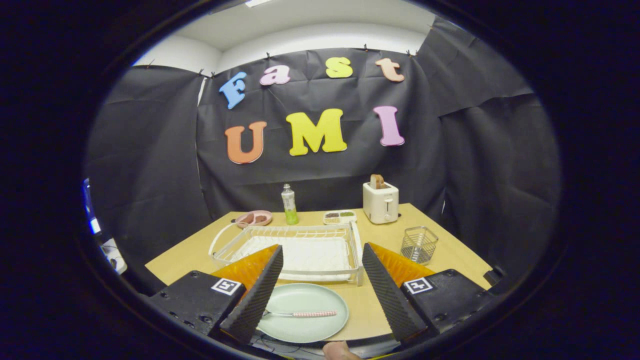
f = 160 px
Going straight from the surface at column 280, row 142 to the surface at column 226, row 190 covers 0.548 metres.
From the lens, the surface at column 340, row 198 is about 0.976 metres away.
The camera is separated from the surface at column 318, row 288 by 0.287 metres.
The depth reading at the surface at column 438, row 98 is 0.737 metres.
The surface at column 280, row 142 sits 0.945 metres from the camera.
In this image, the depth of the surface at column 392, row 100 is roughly 0.865 metres.
